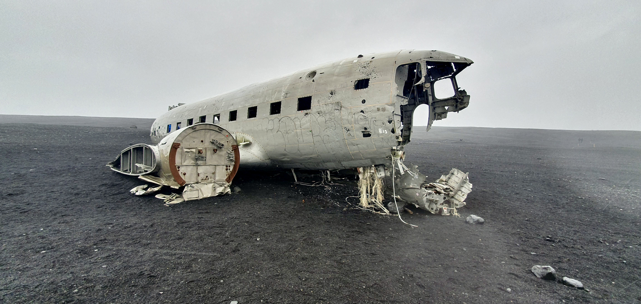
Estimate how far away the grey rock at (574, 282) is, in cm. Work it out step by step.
Opposite edges: (562, 280), (583, 285)
Real span ≈ 32.5 cm
Apparent span = √((583 − 562)² + (285 − 280)²) = 22 px
Focal length ≈ 230 px
Distance = focal length × real span ÷ apparent span = 230 × 32.5 ÷ 22 = 339.8 cm
